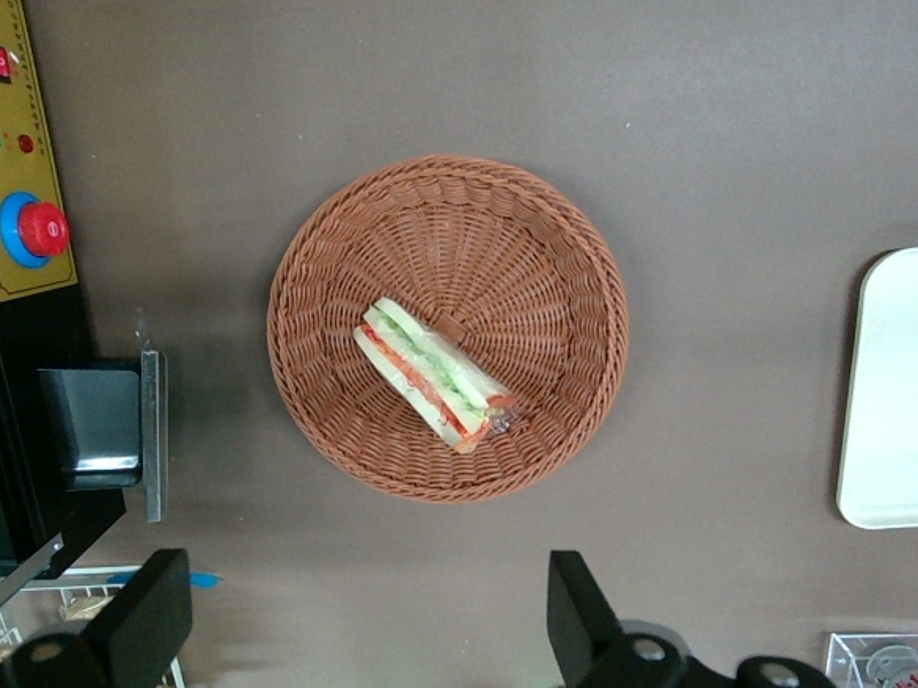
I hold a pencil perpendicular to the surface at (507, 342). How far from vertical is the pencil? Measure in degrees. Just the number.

4

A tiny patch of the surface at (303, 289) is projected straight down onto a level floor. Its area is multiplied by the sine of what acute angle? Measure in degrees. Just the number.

31

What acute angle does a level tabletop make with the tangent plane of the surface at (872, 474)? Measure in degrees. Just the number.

1

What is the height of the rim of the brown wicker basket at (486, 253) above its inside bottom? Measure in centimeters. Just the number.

4.3

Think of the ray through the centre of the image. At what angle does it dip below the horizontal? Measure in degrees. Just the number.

73

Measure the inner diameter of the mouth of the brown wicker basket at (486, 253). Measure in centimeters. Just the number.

27.5

